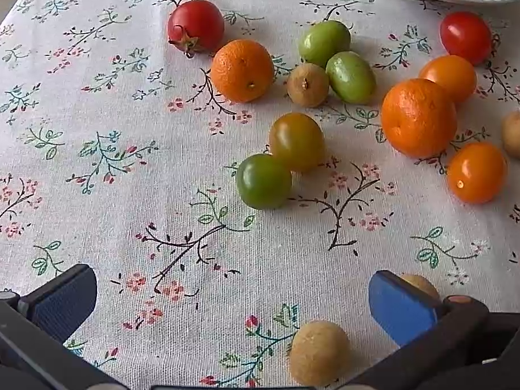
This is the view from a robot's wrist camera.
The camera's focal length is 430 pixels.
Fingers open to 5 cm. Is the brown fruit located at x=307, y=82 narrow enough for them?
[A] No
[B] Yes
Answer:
[B]
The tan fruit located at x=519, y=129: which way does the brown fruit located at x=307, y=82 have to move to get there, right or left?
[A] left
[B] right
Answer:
[B]
